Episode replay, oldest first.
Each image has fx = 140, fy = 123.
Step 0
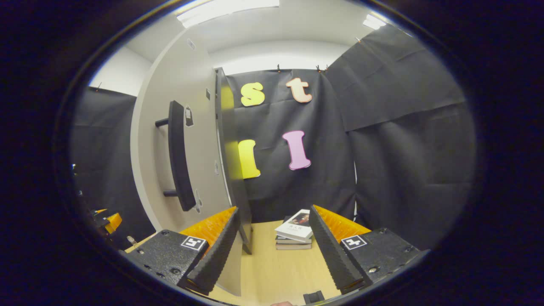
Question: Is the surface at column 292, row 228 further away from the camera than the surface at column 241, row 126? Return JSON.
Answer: {"value": false}

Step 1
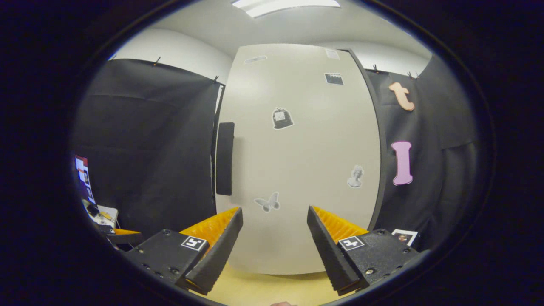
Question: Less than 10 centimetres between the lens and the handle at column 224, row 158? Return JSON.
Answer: {"value": false}

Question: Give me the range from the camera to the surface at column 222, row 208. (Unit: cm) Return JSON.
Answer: {"value_cm": 34.3}

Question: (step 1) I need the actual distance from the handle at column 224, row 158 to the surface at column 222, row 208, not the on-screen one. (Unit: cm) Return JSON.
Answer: {"value_cm": 16.1}

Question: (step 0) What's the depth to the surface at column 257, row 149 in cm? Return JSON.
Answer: {"value_cm": 98.0}

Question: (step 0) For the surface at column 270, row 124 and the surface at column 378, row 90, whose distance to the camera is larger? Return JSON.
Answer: {"value": "surface at column 270, row 124"}

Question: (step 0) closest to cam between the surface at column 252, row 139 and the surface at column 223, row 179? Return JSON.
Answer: {"value": "surface at column 223, row 179"}

